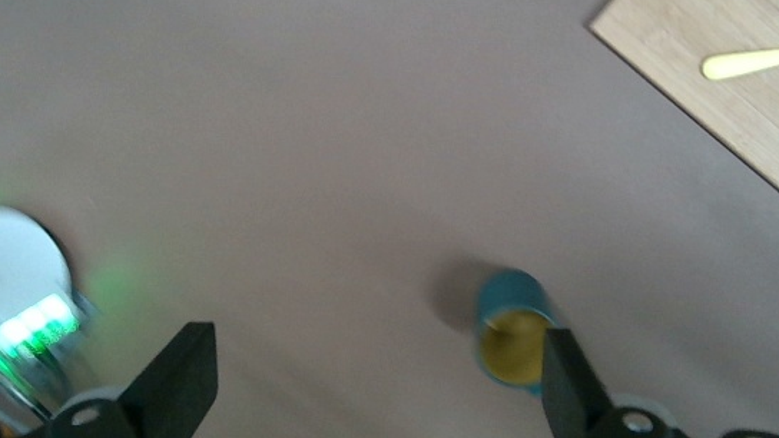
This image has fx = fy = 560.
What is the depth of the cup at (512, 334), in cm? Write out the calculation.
Real size ≈ 10.9 cm
Endpoints: (497, 380), (531, 277)
Size in the image = √((531 - 497)² + (380 - 277)²) = 108 px
Depth = focal length · real size / size in the image = 560 · 10.9 / 108 = 56.5 cm
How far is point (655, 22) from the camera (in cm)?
52.8
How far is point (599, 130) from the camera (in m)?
0.56
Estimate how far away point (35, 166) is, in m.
0.63
